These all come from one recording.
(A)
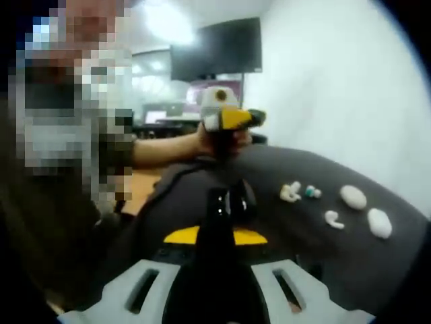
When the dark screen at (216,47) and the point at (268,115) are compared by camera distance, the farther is the point at (268,115).
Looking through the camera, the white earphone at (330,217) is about 125 millimetres away.
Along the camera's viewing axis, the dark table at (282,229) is 127 millimetres out.
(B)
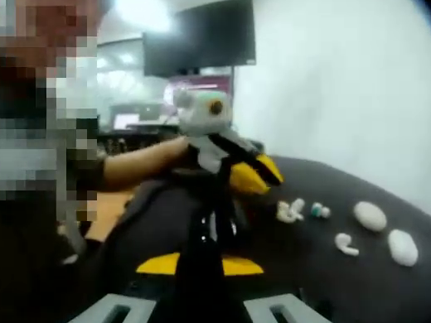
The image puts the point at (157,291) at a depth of 60 millimetres.
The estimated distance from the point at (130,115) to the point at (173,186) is 2489 millimetres.
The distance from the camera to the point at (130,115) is 2342 millimetres.
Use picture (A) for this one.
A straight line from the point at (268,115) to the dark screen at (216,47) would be 873 millimetres long.
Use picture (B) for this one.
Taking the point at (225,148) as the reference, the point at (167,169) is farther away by 54 millimetres.
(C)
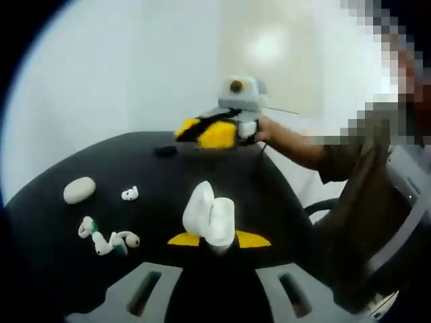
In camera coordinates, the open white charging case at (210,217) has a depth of 105 millimetres.
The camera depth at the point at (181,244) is 82 millimetres.
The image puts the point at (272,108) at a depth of 674 millimetres.
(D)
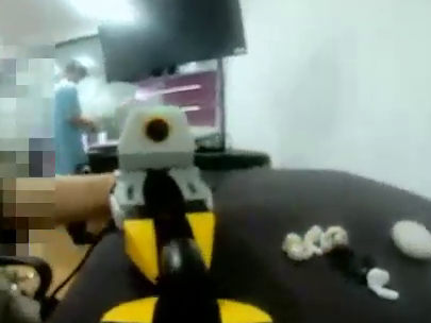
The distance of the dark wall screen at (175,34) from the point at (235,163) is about 838 millimetres.
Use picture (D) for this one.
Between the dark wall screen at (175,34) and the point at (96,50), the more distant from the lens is the point at (96,50).
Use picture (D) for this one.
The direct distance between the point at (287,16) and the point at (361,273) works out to 1187 millimetres.
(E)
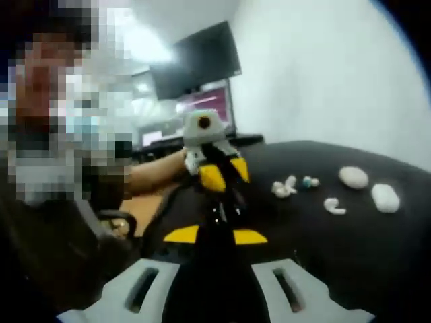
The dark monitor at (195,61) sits 666 millimetres from the camera.
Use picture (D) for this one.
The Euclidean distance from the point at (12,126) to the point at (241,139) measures 2660 millimetres.
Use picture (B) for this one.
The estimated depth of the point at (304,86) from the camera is 825 millimetres.
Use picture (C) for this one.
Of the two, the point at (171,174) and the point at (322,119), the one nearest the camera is the point at (171,174).
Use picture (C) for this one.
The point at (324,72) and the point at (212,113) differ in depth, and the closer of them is the point at (212,113).
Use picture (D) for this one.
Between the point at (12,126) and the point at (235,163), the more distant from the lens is the point at (12,126).
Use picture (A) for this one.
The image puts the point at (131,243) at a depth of 94 millimetres.
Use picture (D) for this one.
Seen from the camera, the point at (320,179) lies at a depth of 581 millimetres.
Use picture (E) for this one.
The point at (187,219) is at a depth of 170 millimetres.
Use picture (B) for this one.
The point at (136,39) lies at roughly 2156 millimetres from the camera.
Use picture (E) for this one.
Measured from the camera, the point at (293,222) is 128 millimetres away.
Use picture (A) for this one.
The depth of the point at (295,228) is 127 millimetres.
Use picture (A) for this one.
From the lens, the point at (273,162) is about 390 millimetres away.
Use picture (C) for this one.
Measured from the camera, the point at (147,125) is 735 millimetres away.
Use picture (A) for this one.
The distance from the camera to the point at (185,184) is 221 millimetres.
